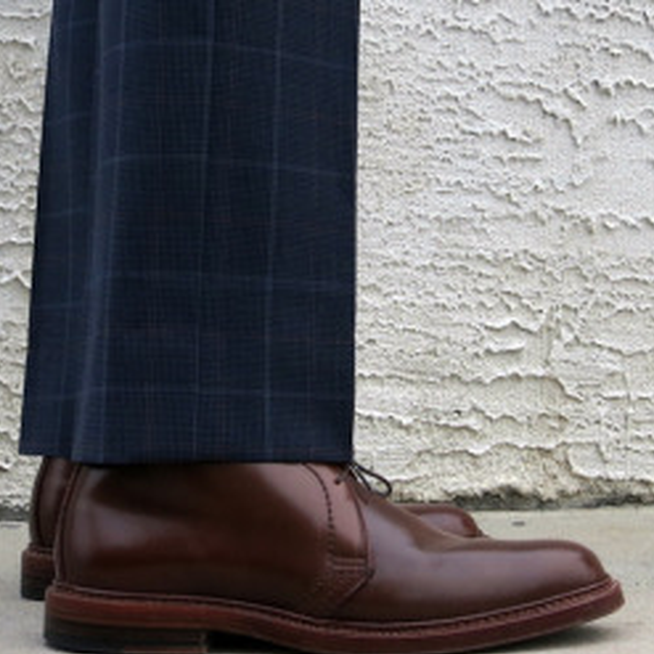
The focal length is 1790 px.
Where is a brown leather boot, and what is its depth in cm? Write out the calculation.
Position in the image: (295, 570)
Edges: (56, 549), (618, 591)
Span in pixels = √((618 - 56)² + (591 - 549)²) = 564 px
Physical span ≈ 29.5 cm
Distance = focal length × physical span / span in pixels = 1790 × 29.5 / 564 = 93.6 cm
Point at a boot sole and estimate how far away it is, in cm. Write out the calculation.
Position in the image: (295, 628)
Edges: (46, 628), (623, 602)
Span in pixels = √((623 - 46)² + (628 - 602)²) = 578 px
Physical span ≈ 30.2 cm
Distance = focal length × physical span / span in pixels = 1790 × 30.2 / 578 = 93.5 cm
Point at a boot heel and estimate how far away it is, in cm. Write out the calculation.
Position in the image: (125, 639)
Edges: (46, 634), (205, 644)
Span in pixels = √((205 - 46)² + (644 - 634)²) = 159 px
Physical span ≈ 8.3 cm
Distance = focal length × physical span / span in pixels = 1790 × 8.3 / 159 = 93.4 cm
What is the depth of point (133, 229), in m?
0.939
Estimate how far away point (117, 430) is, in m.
0.936
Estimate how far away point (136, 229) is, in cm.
93.9
